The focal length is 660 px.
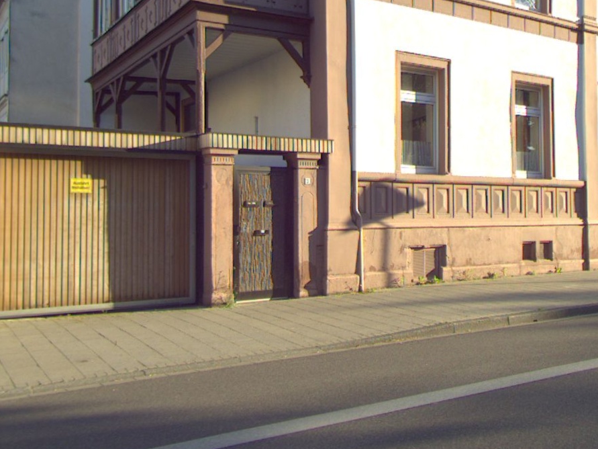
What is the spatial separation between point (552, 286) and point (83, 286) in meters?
7.79

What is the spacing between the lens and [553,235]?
14398 millimetres

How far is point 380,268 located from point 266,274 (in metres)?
2.23

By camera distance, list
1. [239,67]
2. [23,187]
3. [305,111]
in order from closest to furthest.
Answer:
1. [23,187]
2. [305,111]
3. [239,67]

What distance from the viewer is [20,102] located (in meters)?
19.5

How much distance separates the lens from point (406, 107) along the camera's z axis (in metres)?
14.7

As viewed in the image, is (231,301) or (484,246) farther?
(484,246)

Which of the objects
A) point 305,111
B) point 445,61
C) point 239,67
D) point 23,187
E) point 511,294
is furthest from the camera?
point 239,67

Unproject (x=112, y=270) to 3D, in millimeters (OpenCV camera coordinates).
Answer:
(-2756, 645, 9937)

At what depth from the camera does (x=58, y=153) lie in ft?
31.2

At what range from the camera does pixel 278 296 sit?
11038 mm

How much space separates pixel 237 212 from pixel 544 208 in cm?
741

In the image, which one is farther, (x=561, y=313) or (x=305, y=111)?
(x=305, y=111)

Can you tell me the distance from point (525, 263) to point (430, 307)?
17.4 ft

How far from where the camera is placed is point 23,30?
1942 cm

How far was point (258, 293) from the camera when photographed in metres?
10.8

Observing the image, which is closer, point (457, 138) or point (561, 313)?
point (561, 313)

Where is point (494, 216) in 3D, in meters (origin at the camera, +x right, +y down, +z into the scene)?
(4.04, -0.16, 13.50)

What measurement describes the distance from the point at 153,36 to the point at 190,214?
3.58 metres

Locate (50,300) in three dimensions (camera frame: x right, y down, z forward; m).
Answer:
(-3.49, 1.02, 9.48)

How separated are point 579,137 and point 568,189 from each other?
4.05ft

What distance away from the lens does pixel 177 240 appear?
1042cm

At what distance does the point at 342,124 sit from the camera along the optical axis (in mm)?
11394
